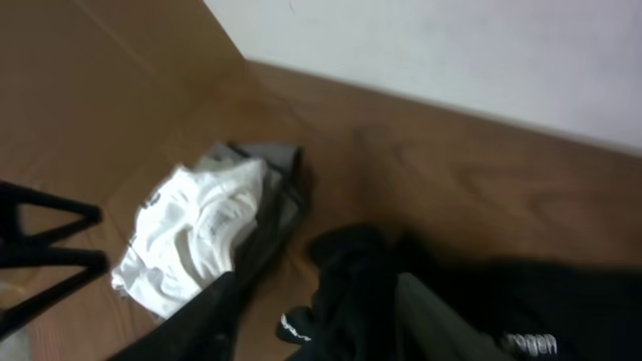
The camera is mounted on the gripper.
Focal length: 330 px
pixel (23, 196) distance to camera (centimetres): 26.7
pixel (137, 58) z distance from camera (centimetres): 76.8
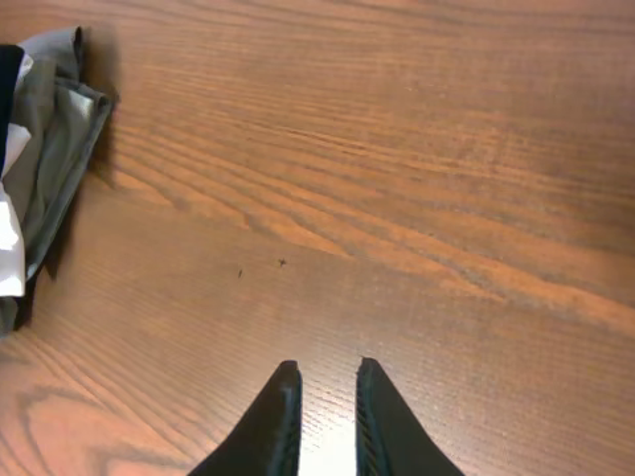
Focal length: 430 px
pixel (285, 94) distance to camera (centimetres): 37.5
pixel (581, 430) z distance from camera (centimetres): 23.4
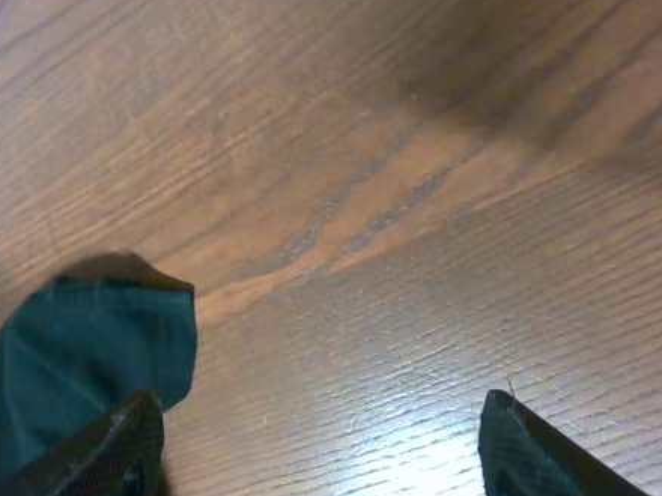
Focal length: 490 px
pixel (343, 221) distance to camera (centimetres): 24.2
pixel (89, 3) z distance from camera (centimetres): 30.2
